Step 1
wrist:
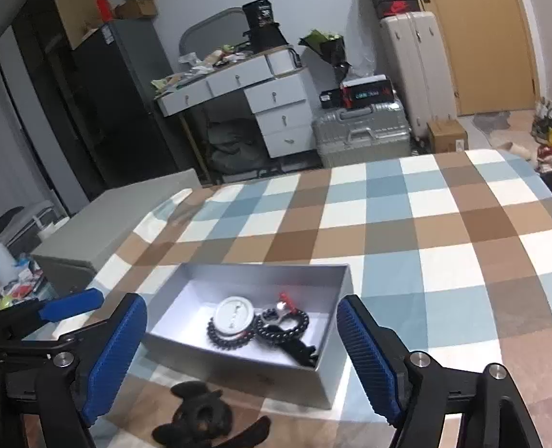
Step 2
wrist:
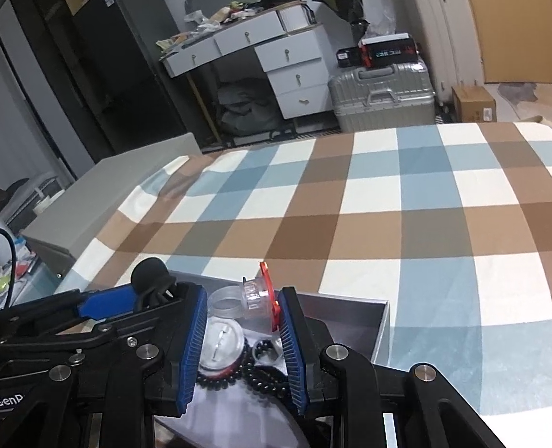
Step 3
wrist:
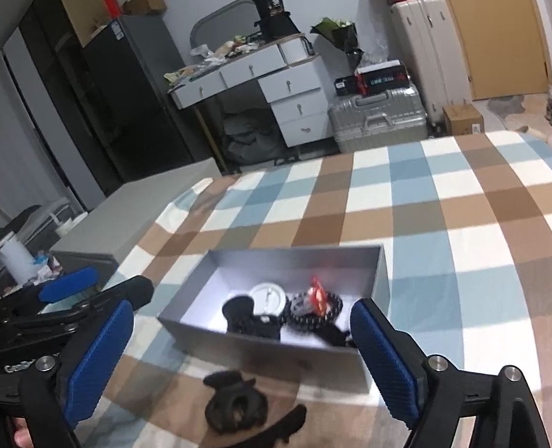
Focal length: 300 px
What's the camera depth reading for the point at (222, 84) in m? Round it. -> Around 1.6 meters
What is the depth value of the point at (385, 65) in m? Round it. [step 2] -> Around 1.1 meters
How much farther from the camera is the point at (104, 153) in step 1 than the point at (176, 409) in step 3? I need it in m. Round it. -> 1.9 meters
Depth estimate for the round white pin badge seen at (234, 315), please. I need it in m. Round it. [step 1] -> Around 0.3 meters
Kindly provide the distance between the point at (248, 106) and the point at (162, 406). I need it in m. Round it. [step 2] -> Around 1.9 meters
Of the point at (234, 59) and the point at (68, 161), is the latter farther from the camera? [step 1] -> Yes
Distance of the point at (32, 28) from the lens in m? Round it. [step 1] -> Around 1.5 meters
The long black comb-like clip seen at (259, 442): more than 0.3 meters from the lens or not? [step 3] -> No
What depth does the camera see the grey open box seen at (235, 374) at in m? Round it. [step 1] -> Around 0.2 meters
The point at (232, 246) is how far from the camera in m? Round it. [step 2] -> Around 0.3 meters
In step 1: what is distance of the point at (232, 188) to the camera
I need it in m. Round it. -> Around 0.6 meters
